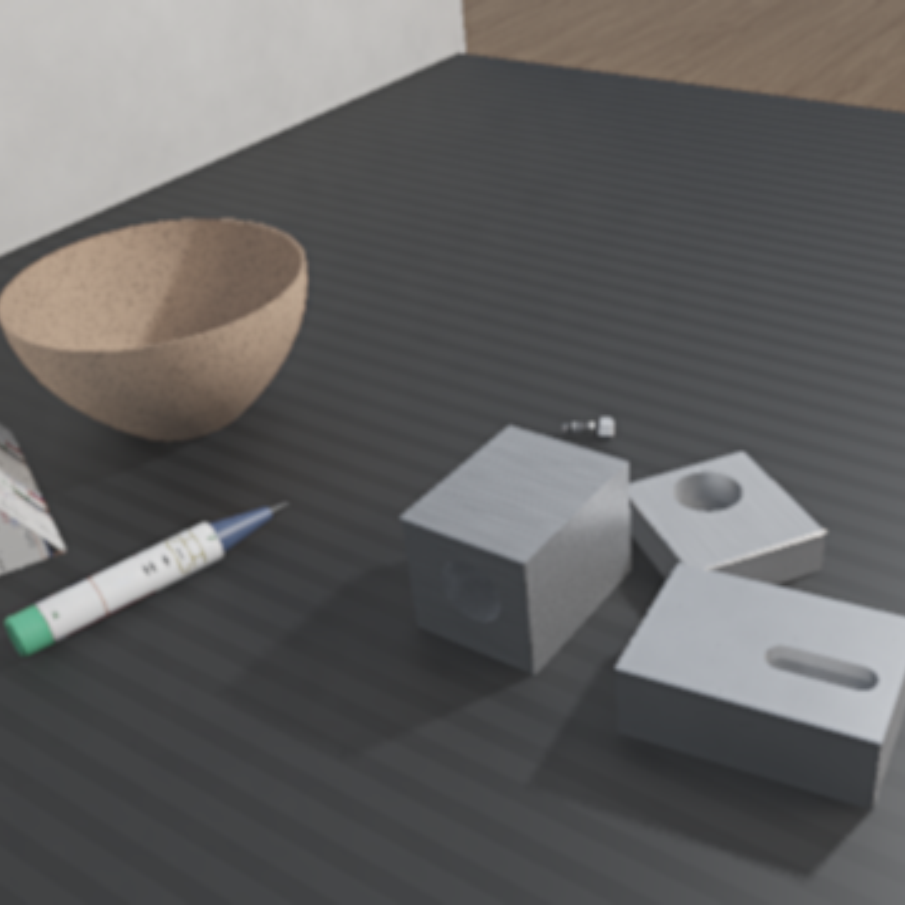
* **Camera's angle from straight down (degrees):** 57°
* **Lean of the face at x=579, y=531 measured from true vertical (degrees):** 1°
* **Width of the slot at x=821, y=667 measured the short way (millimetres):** 14mm
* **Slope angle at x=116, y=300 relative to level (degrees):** 63°
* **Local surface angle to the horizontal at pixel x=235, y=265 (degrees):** 70°
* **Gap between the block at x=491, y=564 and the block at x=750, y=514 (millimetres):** 12mm
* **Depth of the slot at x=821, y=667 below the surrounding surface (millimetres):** 7mm
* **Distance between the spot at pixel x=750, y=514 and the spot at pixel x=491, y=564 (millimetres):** 133mm
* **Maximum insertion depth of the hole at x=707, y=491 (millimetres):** 16mm
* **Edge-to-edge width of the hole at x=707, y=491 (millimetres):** 33mm
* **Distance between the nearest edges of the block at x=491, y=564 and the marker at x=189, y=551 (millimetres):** 104mm
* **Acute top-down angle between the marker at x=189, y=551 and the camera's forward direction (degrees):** 55°
